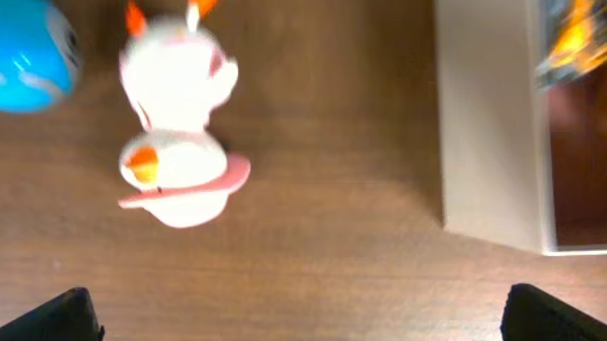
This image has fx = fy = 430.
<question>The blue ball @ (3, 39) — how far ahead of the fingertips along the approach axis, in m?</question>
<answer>roughly 0.120 meters</answer>
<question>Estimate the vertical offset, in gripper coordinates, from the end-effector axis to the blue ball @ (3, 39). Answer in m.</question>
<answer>0.038 meters up</answer>
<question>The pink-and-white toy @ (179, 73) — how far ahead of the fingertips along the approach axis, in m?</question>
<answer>roughly 0.133 meters</answer>
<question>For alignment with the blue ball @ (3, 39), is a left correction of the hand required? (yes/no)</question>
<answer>yes</answer>
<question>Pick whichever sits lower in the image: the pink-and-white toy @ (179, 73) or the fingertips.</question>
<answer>the fingertips</answer>
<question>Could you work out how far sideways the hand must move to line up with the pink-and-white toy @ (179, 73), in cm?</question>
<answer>6.1 centimeters left</answer>
